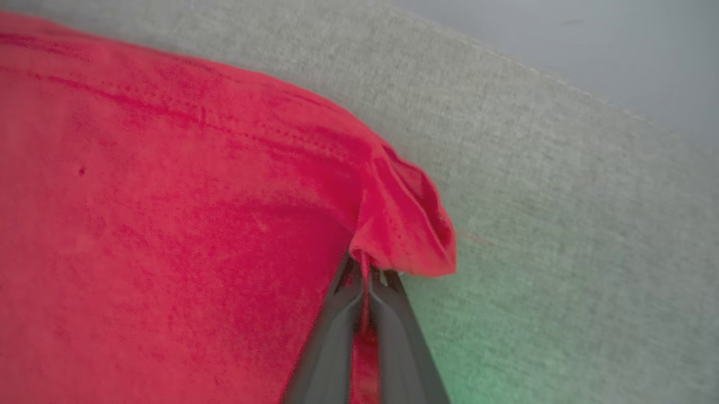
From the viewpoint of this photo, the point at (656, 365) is 96 millimetres away.
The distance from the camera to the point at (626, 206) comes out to 100 millimetres.
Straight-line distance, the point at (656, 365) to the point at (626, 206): 60 millimetres.
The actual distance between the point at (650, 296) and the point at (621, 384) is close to 34 millimetres.
